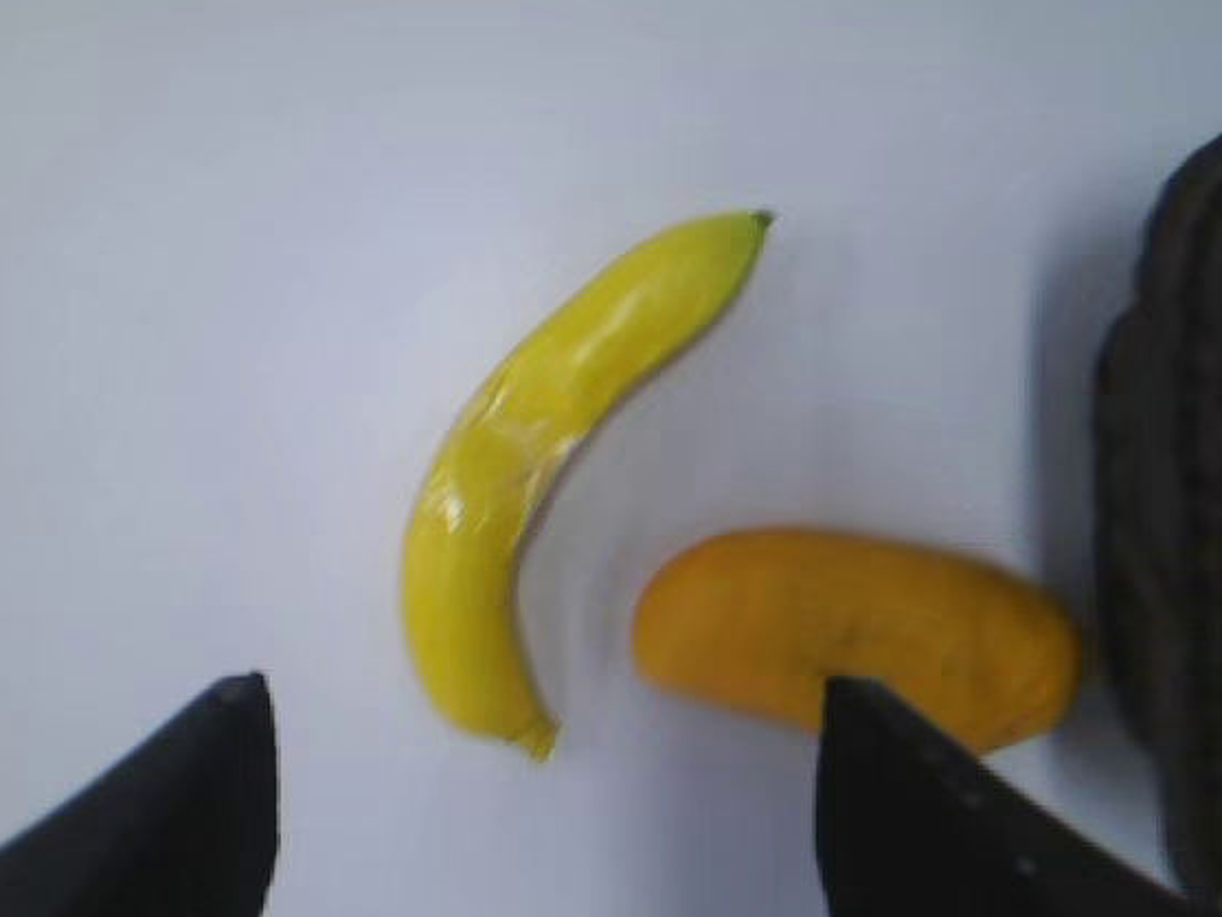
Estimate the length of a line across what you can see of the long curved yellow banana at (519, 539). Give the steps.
Real span ≈ 14.9 cm
Endpoints: (445, 716), (645, 241)
Span in the image = √((645 - 445)² + (716 - 241)²) = 515 px
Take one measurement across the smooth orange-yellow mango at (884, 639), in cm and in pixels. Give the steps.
Real span ≈ 12.3 cm
Endpoints: (637, 610), (1080, 663)
Span in the image = √((1080 - 637)² + (663 - 610)²) = 446 px
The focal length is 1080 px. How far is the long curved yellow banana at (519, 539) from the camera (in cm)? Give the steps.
Depth = focal length × real span / span in the image = 1080 × 14.9 / 515 = 31.2 cm
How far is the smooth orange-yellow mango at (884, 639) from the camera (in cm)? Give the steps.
Depth = focal length × real span / span in the image = 1080 × 12.3 / 446 = 29.8 cm
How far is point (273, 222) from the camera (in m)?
0.328
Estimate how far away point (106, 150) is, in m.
0.327
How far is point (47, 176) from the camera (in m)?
0.327
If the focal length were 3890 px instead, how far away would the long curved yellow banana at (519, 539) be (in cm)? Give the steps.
Depth = focal length × real span / span in the image = 3890 × 14.9 / 515 = 112.5 cm
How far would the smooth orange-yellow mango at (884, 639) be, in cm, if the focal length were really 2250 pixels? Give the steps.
Depth = focal length × real span / span in the image = 2250 × 12.3 / 446 = 62.1 cm
